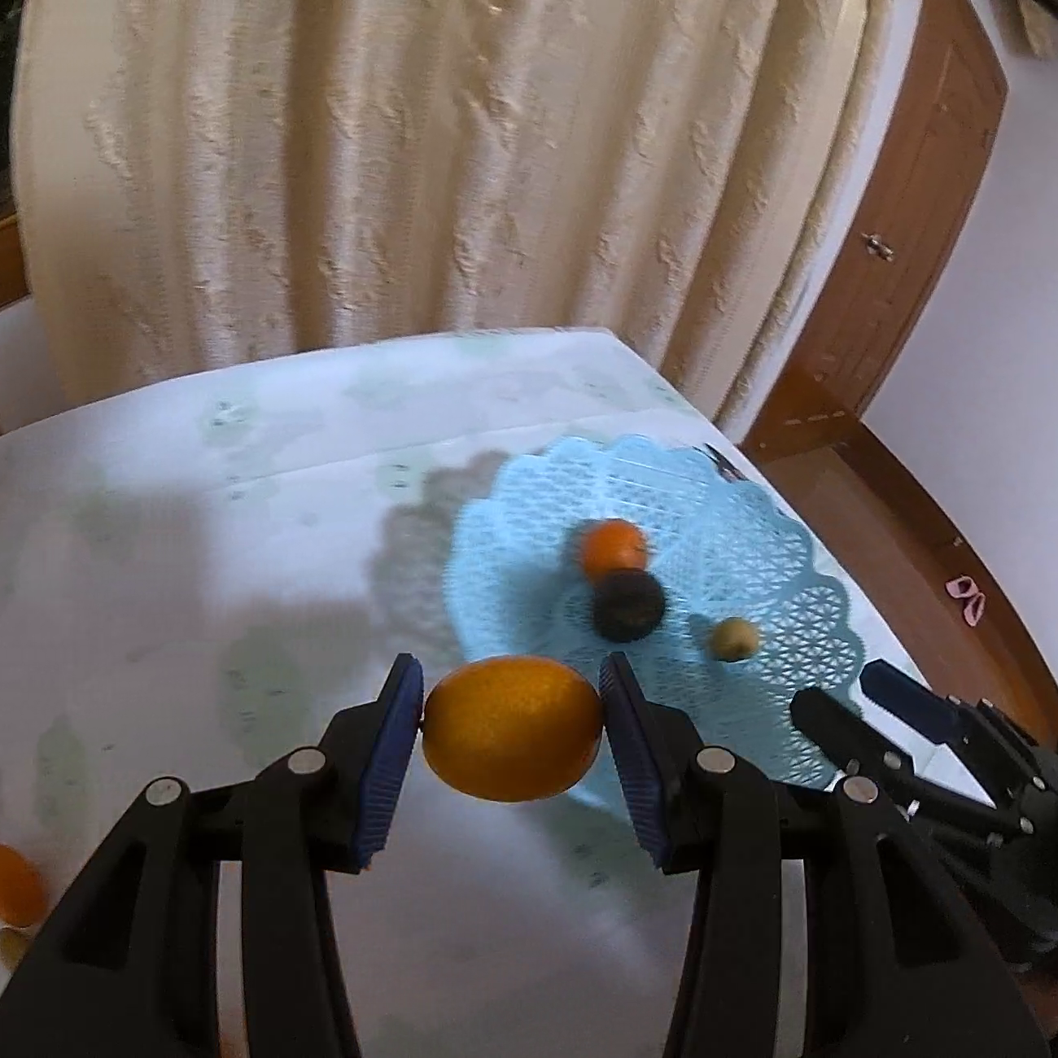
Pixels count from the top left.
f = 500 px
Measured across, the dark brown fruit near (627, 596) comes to 3.6 cm.
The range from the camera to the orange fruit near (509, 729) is 10.3 cm.
